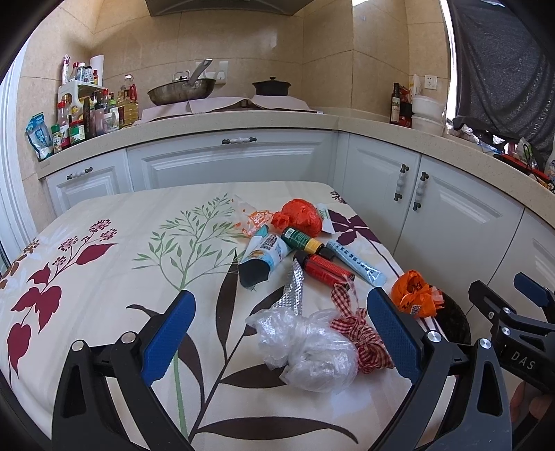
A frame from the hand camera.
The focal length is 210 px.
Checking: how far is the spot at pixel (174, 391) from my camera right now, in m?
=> 0.114 metres
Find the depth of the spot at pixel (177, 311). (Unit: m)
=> 0.089 metres
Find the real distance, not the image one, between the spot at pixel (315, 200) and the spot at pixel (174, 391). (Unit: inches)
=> 15.4 inches
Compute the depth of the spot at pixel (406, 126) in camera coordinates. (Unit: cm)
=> 84.0 centimetres
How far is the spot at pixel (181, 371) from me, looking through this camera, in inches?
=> 5.1 inches
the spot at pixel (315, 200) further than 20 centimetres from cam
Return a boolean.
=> True
